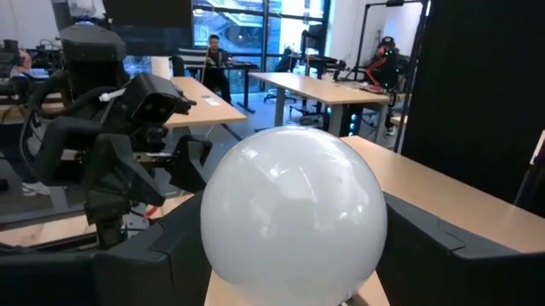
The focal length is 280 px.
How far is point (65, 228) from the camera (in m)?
0.712
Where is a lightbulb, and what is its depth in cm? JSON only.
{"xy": [294, 213], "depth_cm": 7.3}
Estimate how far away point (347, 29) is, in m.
5.167
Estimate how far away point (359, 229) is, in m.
0.075
